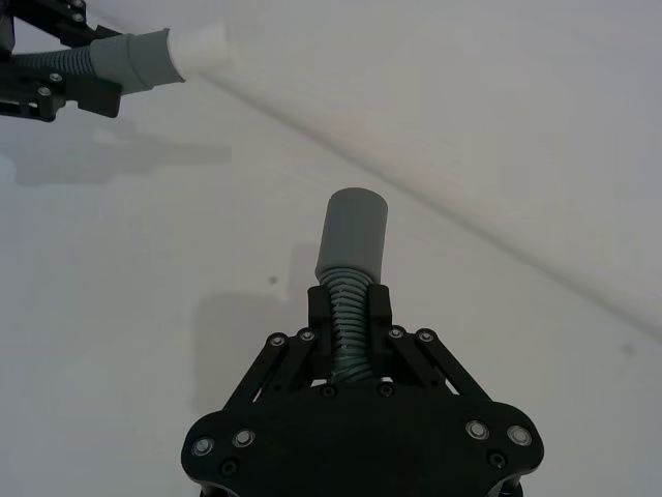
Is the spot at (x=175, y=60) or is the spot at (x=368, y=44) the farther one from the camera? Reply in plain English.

The spot at (x=368, y=44), by depth.

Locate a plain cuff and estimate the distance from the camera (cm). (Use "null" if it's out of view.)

(x=355, y=233), 17.6 cm

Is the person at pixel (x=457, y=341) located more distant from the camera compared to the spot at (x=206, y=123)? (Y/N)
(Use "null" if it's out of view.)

null

